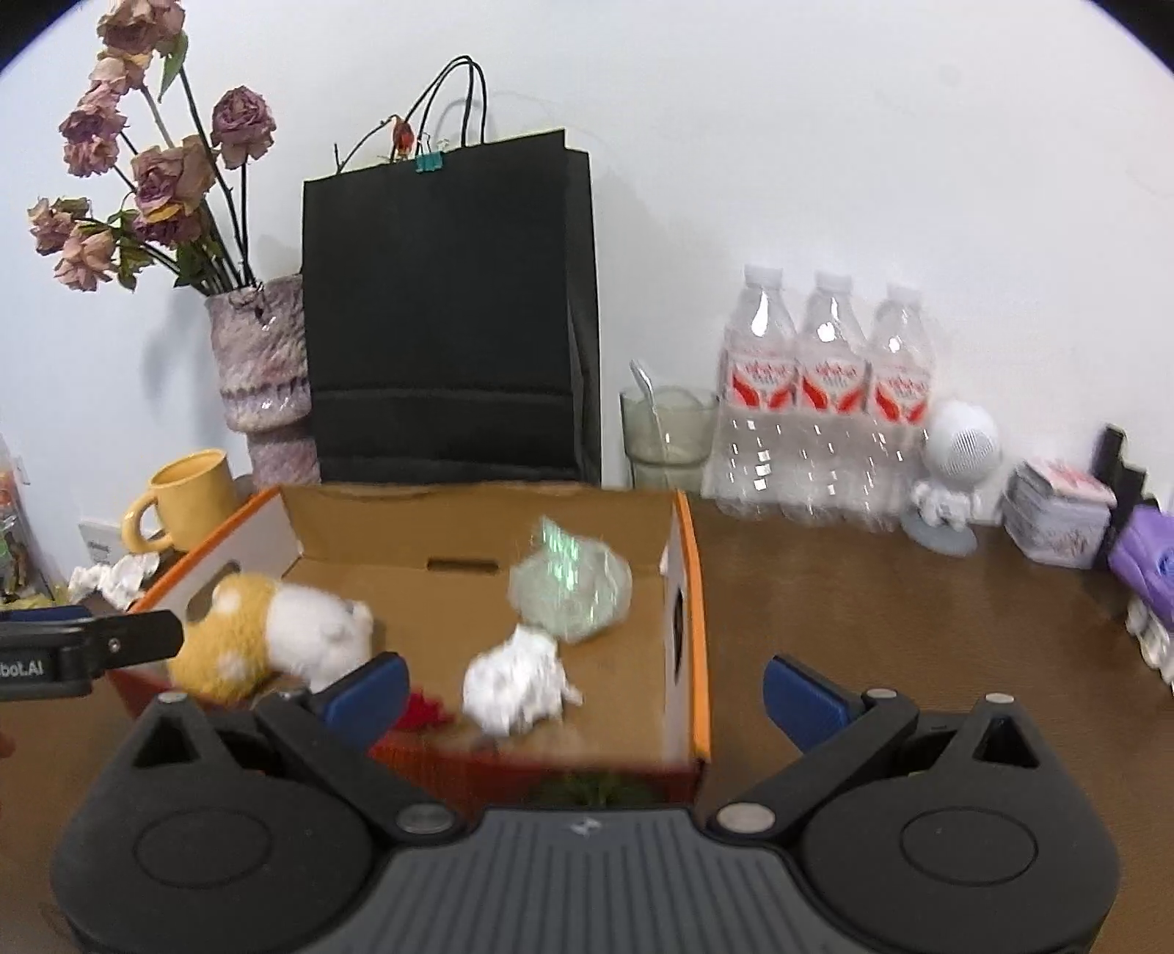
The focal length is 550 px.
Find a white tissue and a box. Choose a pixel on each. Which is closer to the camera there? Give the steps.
White tissue: pixel (515, 684), depth ≈ 27.6 cm
Box: pixel (430, 558), depth ≈ 42.2 cm
Comparison: 27.6 < 42.2
Closer to the camera: white tissue
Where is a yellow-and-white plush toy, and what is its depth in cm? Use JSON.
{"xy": [263, 627], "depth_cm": 28.4}
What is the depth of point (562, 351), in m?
0.385
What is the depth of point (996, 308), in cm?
38.5
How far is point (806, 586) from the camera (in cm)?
39.7
